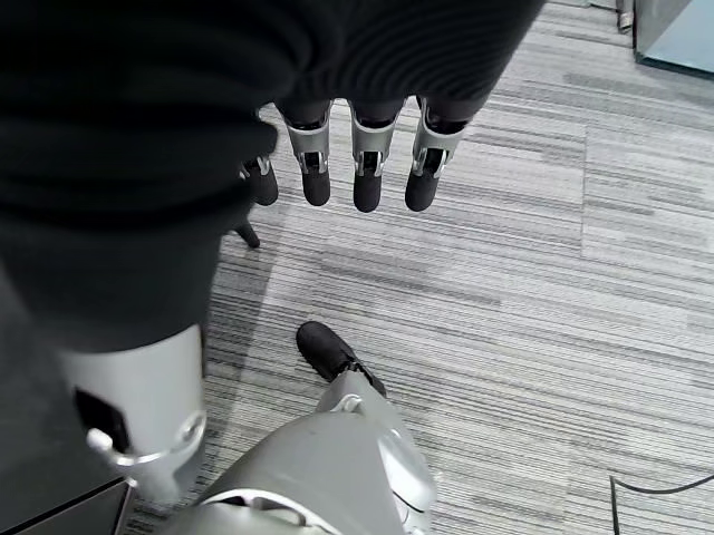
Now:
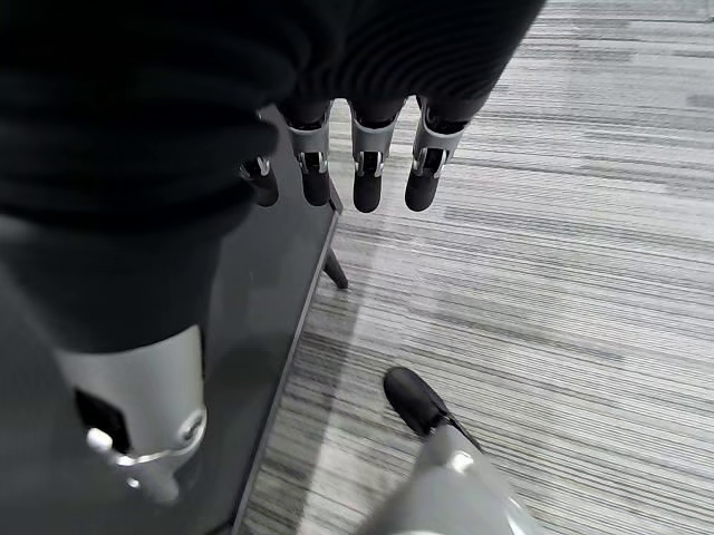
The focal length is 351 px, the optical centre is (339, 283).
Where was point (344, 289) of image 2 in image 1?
[255, 248]
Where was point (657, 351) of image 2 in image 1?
[527, 295]
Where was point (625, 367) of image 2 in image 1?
[502, 309]
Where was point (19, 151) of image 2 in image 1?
on the gripper
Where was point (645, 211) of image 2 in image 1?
[523, 176]
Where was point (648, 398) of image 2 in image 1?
[518, 334]
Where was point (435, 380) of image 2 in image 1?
[344, 331]
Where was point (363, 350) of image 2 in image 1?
[275, 308]
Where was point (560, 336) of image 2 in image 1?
[451, 285]
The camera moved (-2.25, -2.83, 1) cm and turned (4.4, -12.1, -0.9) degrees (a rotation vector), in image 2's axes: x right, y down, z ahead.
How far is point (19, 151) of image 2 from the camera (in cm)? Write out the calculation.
Match in image 1: it moves with the camera, so can't triangulate
Depth by eye ≈ 4.4 cm
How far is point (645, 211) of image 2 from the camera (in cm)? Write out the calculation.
Match in image 1: (523, 176)
Lens distortion: small
Corrected for the turn = (523, 176) rotated by (-4.4, 12.1, 0.9) degrees = (627, 195)
Shift in x = 627 − 645 = -18 px
Pixels from centre = 627 − 339 = 288 px
Depth = (focal length × move right − pixels from centre × move ahead) / shift = (351 × (-2.25) − 288 × 1) / (-18) = (-789.75 − 288) / (-18) = -1077.75 / (-18) = 59.9 cm
